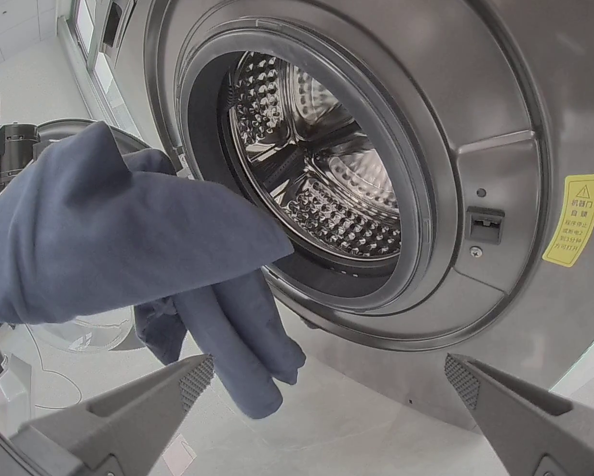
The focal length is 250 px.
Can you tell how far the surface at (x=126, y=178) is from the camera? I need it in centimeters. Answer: 13.5 cm
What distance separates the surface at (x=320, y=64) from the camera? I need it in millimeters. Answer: 122 mm
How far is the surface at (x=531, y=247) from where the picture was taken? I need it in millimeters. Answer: 101 mm
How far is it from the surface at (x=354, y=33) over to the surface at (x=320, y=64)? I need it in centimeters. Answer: 2.6 cm
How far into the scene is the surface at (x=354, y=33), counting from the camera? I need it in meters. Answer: 0.103 m
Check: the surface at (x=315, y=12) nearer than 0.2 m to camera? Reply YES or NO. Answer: YES
